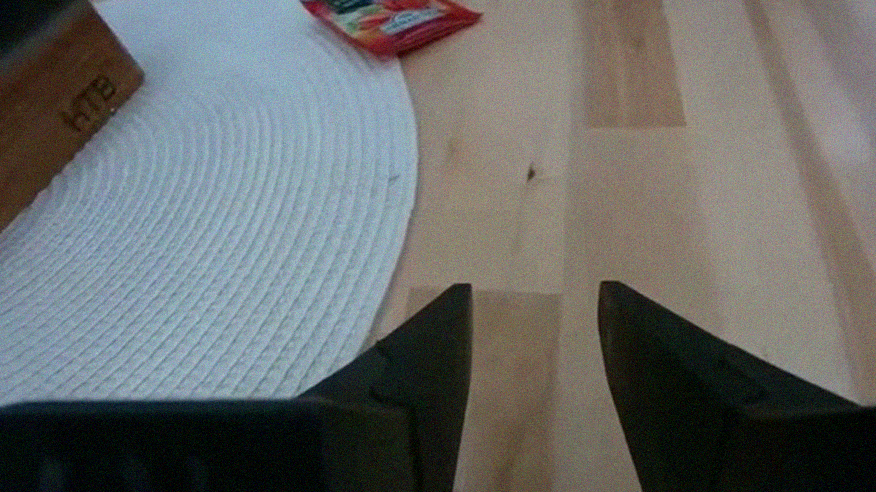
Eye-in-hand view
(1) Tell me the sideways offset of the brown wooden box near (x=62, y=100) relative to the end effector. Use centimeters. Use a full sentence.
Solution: For the fingers to line up with the brown wooden box near (x=62, y=100), the hand should shift 19.4 centimeters to the left.
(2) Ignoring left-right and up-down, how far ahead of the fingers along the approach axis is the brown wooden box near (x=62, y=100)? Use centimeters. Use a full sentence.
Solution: Along the gripper's pointing direction, the brown wooden box near (x=62, y=100) lies ahead of the fingertips by 11.6 centimeters.
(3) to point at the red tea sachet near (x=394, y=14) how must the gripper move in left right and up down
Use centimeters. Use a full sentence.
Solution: Getting the TCP in line with the red tea sachet near (x=394, y=14) takes 6.1 centimeters to the left and 6.8 centimeters up.
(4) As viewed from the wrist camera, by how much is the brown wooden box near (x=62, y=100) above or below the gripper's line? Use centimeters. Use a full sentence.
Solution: Seen from the wrist camera, the brown wooden box near (x=62, y=100) sits off the gripper axis vertically, at 3.2 centimeters up.
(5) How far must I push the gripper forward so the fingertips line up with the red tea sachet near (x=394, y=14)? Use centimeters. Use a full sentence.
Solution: For the fingertips to be even with the red tea sachet near (x=394, y=14), the arm must advance 17.5 centimeters.
